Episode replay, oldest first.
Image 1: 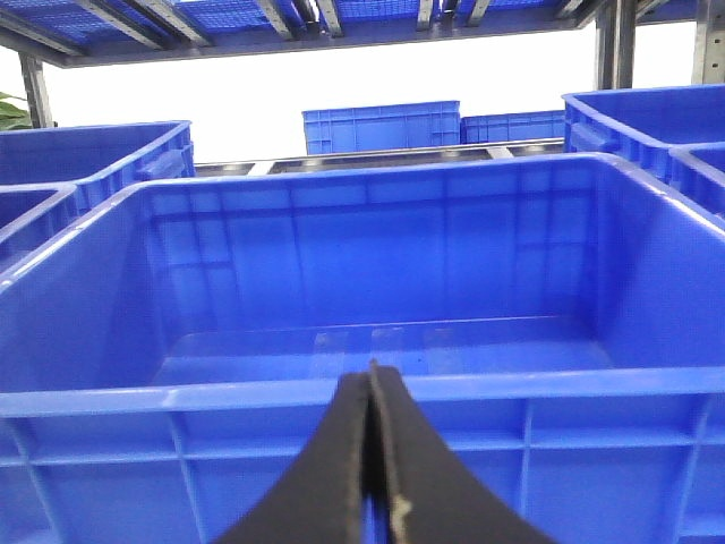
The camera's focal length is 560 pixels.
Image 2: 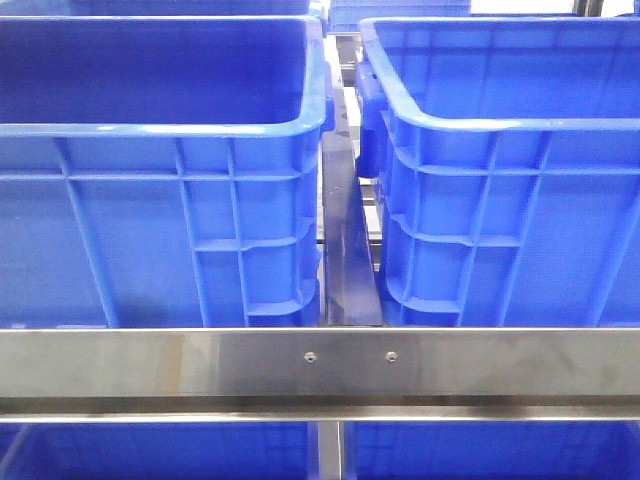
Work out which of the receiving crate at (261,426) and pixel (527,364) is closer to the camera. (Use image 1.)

The receiving crate at (261,426)

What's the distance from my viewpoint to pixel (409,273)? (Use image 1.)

20.9 in

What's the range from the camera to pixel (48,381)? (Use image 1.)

13.9 in

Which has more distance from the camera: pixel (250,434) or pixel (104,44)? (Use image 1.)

Pixel (104,44)

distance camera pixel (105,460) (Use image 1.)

9.0 in

